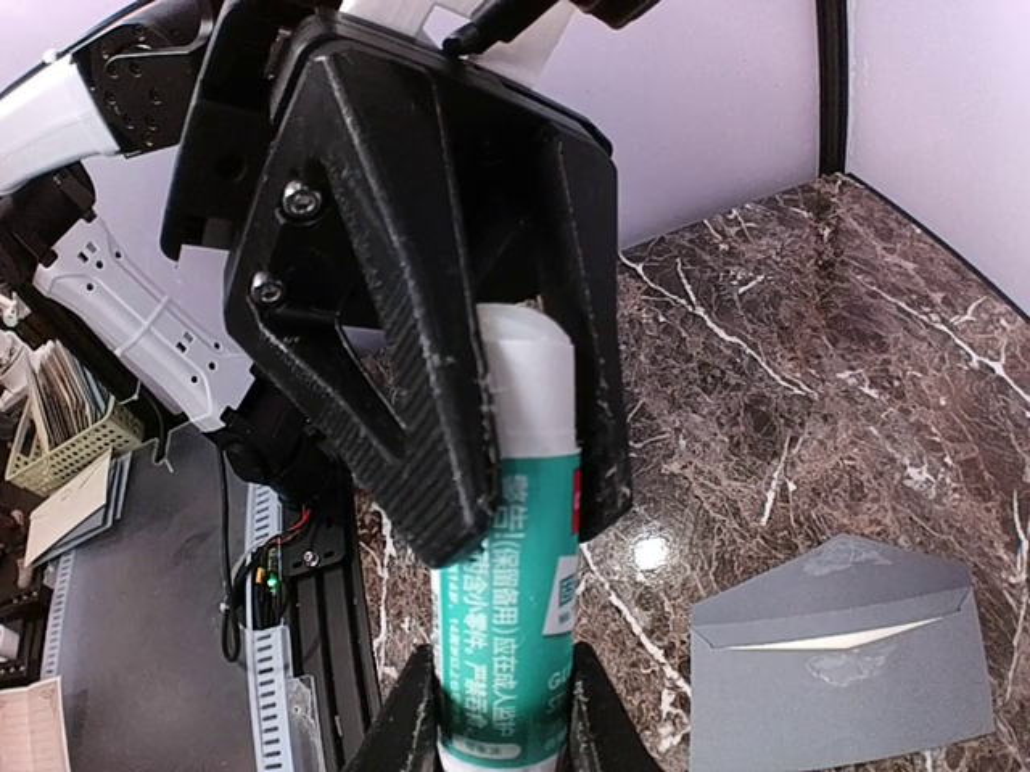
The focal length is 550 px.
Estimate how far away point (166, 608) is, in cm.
47.8
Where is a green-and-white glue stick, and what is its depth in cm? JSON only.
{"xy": [506, 602], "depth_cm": 7.3}
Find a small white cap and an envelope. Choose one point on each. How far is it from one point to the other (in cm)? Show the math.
Small white cap: at (531, 354), depth ~ 7.7 cm
Envelope: at (842, 658), depth ~ 29.3 cm
Difference in the image plane ~ 29.5 cm
Depth difference = 29.3 - 7.7 = 21.6 cm
Straight-line distance = sqrt(difference in the image plane**2 + depth difference**2) = sqrt(29.5**2 + 21.6**2) = 36.6 cm
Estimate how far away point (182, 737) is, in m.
0.379
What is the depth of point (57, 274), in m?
0.298
